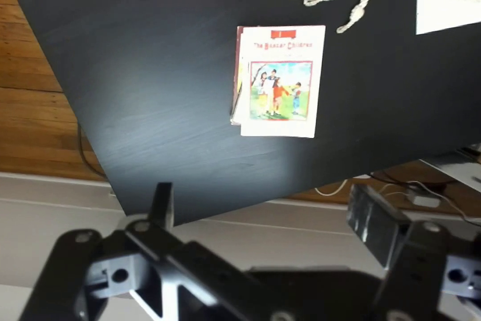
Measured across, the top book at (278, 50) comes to 15.2 cm.
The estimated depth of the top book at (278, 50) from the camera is 56.7 cm.
